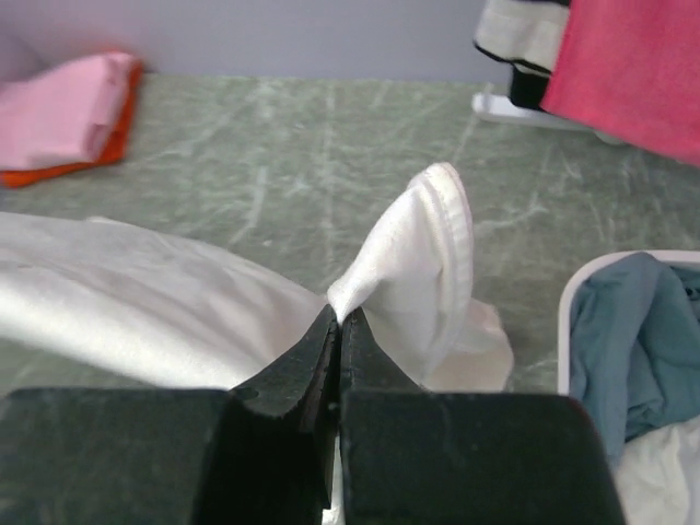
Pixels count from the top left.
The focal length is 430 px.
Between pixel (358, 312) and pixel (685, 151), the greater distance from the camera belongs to pixel (685, 151).
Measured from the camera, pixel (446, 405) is 33 mm away.
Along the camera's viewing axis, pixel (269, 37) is 638 mm out.
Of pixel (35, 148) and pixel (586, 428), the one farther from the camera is pixel (35, 148).
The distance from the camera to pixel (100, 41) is 722 mm.
